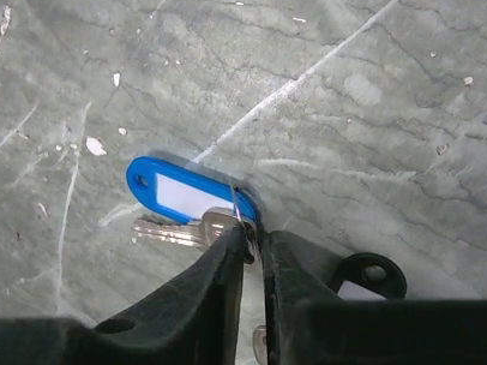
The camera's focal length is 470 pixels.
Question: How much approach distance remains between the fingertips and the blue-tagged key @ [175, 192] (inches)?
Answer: 0.6 in

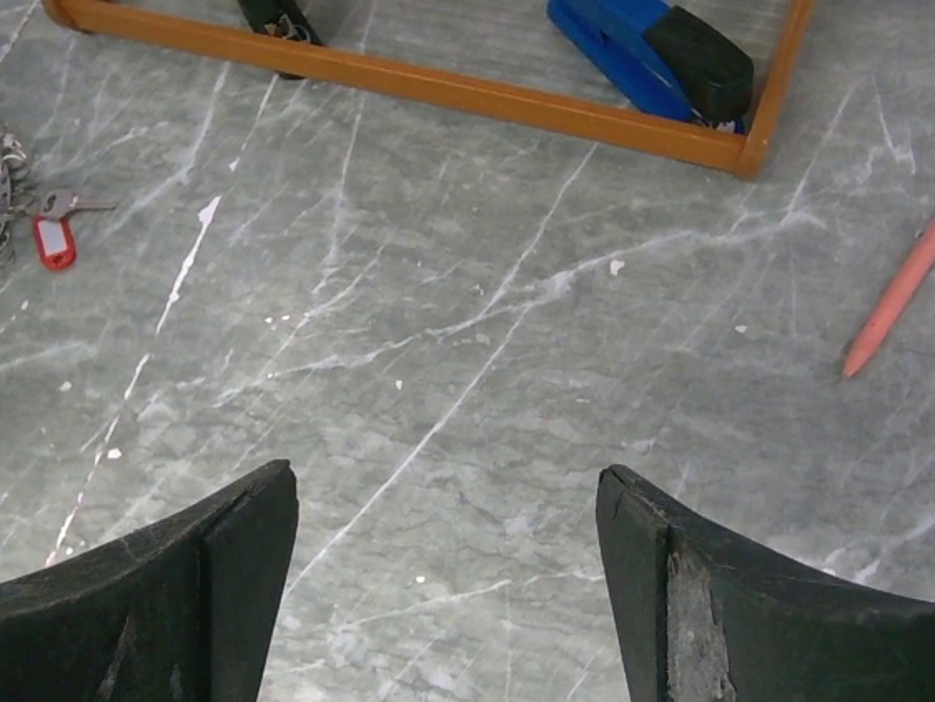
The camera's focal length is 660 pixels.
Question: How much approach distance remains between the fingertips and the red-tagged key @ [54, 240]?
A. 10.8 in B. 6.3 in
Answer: A. 10.8 in

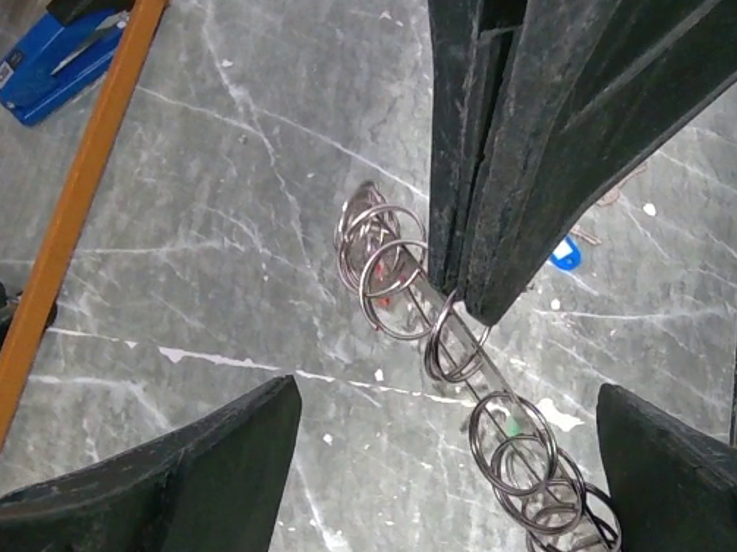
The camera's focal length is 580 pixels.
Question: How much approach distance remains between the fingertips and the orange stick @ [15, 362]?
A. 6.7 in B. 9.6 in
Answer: A. 6.7 in

